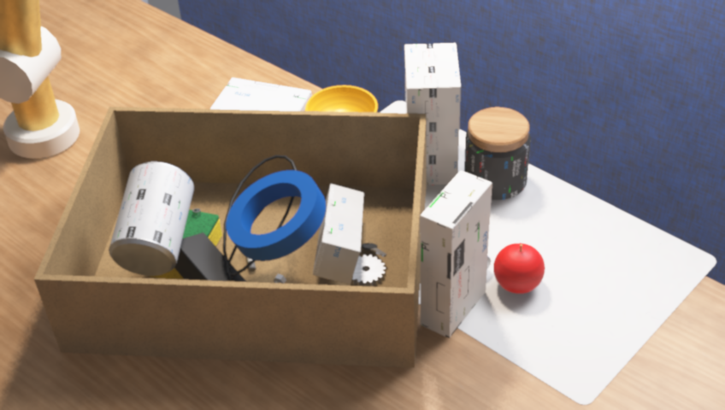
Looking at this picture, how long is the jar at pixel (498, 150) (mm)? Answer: It comes to about 116 millimeters.
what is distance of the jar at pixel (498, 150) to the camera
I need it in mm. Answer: Its depth is about 1279 millimeters.
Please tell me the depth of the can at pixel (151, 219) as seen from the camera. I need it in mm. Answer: Estimated at 1128 millimeters.
